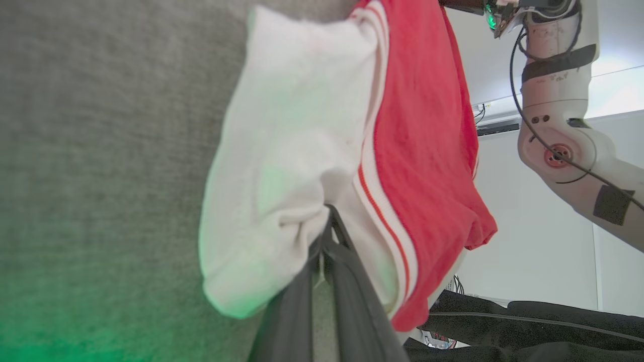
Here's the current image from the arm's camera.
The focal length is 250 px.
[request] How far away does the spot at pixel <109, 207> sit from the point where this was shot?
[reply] Approximately 5.0 cm.
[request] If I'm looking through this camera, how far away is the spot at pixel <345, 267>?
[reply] Approximately 7.4 cm.
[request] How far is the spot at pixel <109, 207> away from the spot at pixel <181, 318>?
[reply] Approximately 3.6 cm.
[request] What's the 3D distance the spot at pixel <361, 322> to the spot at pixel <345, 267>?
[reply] Approximately 1.6 cm.
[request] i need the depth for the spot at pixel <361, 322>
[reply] Approximately 6.0 cm.
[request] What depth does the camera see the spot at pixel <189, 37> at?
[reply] Approximately 6.1 cm.
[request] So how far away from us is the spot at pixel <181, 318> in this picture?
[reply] Approximately 6.6 cm.
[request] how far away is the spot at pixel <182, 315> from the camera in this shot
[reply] Approximately 6.6 cm.
